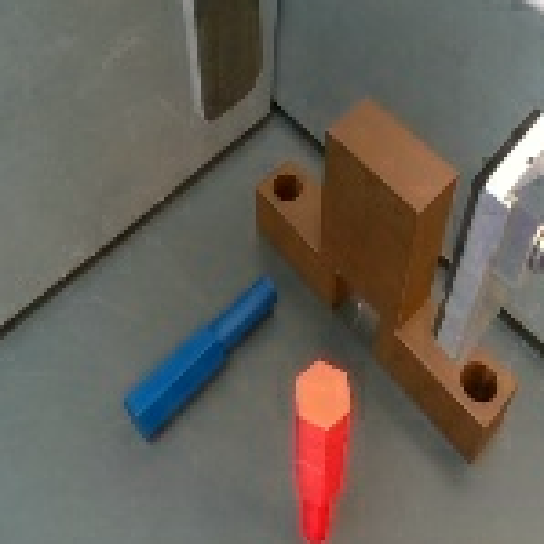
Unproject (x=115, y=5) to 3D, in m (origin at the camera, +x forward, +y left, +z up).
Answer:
(0.382, 0.102, 0.130)

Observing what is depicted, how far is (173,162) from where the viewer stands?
1.318 ft

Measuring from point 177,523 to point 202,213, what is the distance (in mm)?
167

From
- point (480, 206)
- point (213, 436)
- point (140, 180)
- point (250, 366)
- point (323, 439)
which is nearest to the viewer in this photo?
point (480, 206)

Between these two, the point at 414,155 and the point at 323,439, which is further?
the point at 414,155

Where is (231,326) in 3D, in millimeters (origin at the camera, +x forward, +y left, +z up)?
(333, 23, -24)

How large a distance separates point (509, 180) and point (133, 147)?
31.6 centimetres

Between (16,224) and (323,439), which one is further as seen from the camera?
(16,224)

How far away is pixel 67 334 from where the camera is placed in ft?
1.159

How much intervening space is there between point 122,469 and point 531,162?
0.258m

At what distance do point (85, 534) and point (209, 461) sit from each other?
0.068 metres

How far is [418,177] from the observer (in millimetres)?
268

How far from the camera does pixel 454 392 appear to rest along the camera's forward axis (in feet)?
0.955

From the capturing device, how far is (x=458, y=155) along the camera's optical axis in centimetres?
36.6

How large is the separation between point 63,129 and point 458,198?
0.252 metres

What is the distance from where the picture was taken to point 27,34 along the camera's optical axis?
0.355 metres

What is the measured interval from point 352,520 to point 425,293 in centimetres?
10.0

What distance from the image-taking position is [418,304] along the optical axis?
1.026ft

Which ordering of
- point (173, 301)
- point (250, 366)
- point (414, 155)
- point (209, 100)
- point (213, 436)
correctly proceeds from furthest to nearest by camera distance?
point (173, 301) → point (250, 366) → point (213, 436) → point (414, 155) → point (209, 100)

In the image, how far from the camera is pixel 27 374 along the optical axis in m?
0.339

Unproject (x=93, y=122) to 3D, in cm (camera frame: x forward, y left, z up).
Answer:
(37.4, 11.4, 7.2)

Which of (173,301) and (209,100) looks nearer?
(209,100)

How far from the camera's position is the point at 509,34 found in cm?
34.5
